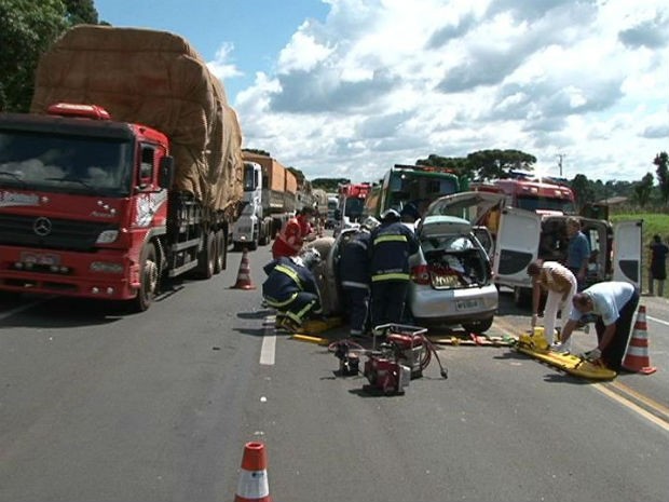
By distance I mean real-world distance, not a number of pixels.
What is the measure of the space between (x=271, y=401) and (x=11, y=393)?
2.28 metres

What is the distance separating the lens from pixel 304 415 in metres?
6.80

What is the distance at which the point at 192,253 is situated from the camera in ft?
53.8

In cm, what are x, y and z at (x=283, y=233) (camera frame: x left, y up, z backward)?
(88, 30, -1384)

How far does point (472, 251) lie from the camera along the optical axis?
37.9 feet

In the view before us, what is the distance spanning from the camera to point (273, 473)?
17.3ft

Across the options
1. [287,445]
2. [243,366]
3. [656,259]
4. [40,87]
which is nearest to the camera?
[287,445]

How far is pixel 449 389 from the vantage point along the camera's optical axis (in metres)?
8.08

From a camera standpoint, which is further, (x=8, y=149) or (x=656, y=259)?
(x=656, y=259)

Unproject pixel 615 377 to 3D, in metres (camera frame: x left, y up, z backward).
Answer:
(-3.20, -1.44, -9.17)

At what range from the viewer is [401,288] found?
1049cm

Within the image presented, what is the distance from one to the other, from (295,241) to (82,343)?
16.3 ft

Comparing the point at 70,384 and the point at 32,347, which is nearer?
the point at 70,384

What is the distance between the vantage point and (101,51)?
13820 mm

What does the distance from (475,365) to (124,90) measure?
7.90 m

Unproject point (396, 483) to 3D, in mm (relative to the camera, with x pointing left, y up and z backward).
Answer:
(-399, -1493, -5184)

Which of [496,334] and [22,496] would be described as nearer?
[22,496]

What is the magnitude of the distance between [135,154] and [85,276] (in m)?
1.83

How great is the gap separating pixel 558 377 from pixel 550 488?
3.91 metres

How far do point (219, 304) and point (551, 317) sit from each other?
5.86m

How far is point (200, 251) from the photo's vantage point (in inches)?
684

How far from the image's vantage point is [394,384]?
771cm

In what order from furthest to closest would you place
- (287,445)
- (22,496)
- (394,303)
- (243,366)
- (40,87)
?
(40,87), (394,303), (243,366), (287,445), (22,496)
